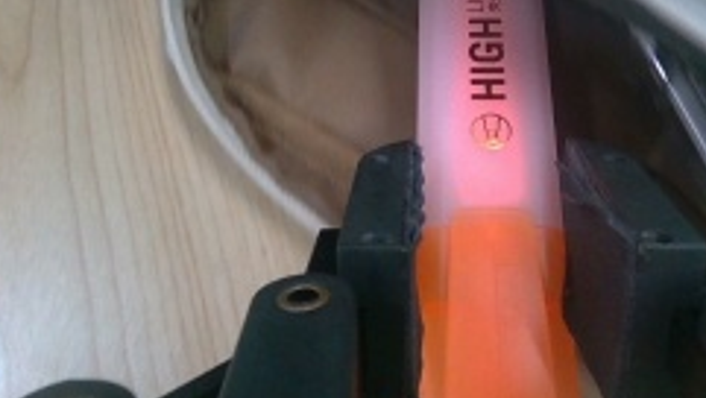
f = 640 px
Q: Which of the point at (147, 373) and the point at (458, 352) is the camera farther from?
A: the point at (147, 373)
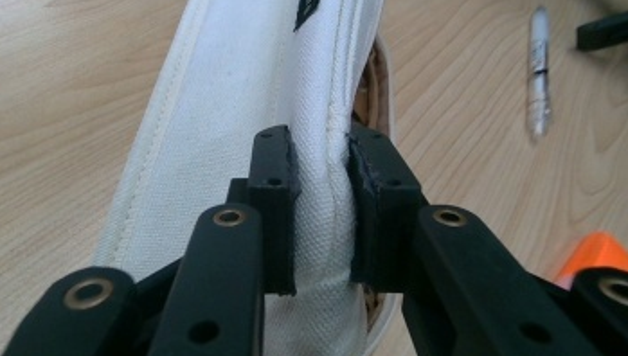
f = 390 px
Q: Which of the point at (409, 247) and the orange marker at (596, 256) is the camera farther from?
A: the orange marker at (596, 256)
